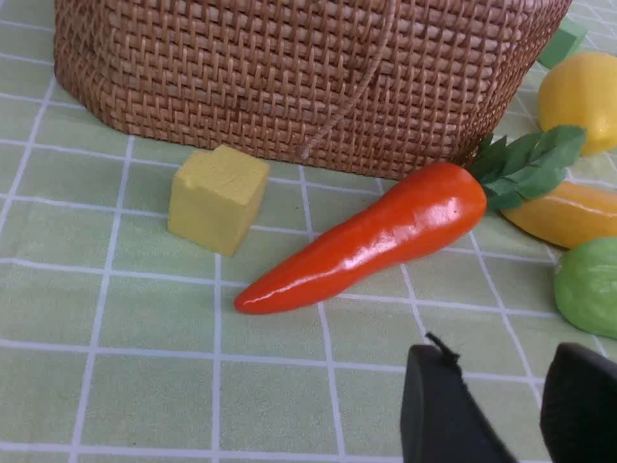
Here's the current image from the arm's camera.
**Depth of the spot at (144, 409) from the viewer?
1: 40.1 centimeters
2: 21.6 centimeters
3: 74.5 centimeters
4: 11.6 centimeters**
2: 21.6 centimeters

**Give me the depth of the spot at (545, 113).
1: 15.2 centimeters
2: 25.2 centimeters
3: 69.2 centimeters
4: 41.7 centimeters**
4: 41.7 centimeters

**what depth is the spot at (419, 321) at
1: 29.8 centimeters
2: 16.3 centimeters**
1: 29.8 centimeters

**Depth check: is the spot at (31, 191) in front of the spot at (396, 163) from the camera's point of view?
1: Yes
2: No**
1: Yes

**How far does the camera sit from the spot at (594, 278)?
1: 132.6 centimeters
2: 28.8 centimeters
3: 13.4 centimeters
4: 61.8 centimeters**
2: 28.8 centimeters

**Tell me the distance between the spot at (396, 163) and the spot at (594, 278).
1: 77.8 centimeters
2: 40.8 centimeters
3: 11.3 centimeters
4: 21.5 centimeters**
3: 11.3 centimeters

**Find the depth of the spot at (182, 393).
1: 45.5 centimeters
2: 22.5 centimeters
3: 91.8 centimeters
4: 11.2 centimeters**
2: 22.5 centimeters

